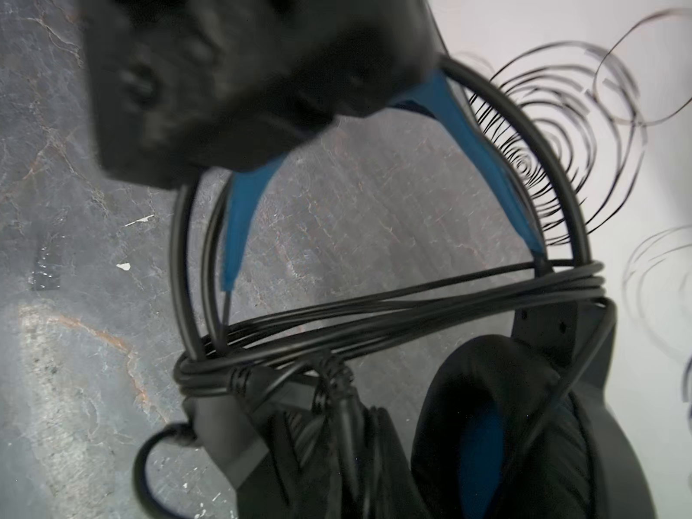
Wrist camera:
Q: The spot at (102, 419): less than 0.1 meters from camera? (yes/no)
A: no
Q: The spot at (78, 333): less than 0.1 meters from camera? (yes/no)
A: no
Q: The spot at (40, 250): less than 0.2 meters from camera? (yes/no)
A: no
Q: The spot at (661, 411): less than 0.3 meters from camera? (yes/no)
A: no
